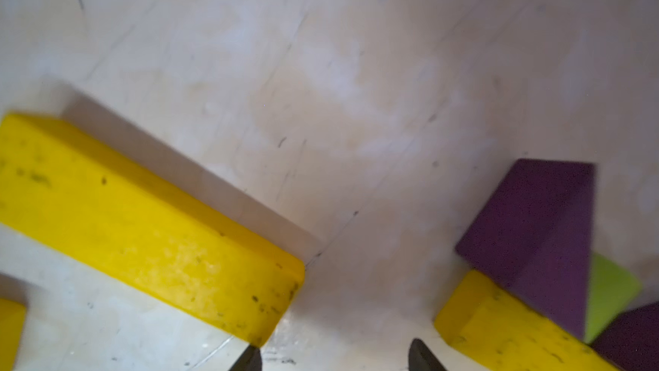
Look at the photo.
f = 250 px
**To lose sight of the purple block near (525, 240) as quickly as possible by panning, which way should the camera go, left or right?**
left

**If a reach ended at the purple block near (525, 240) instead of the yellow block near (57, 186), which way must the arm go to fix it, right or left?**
left

